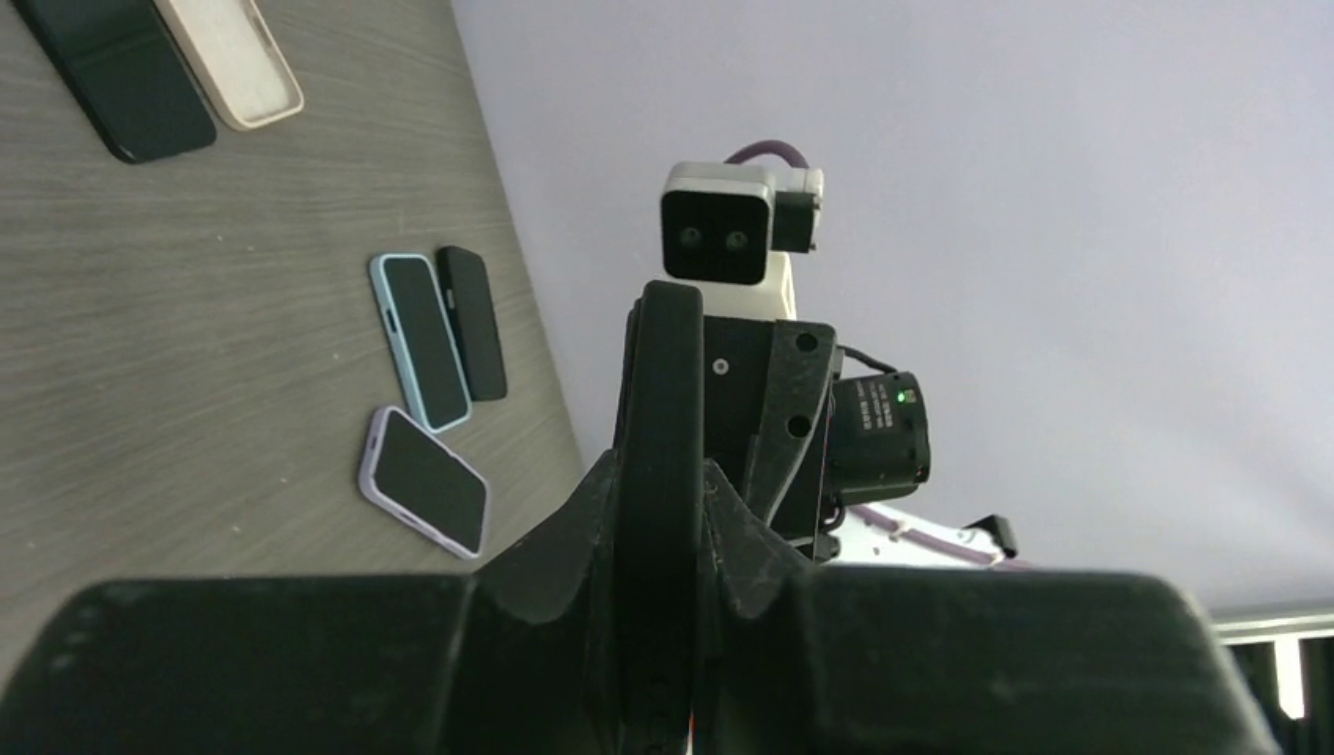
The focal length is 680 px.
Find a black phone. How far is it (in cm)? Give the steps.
Position in the image: (460, 268)
Opposite edges: (456, 248), (493, 399)
Size in pixels = sqrt((493 - 456)^2 + (399 - 248)^2) = 155 px
Real size: about 15.1 cm
Depth = focal length * real size / size in pixels = 680 * 15.1 / 155 = 66.2 cm
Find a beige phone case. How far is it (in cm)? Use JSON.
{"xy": [219, 30], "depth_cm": 43.7}
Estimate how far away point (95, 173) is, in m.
0.346
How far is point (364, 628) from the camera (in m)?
0.032
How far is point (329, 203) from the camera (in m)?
0.514
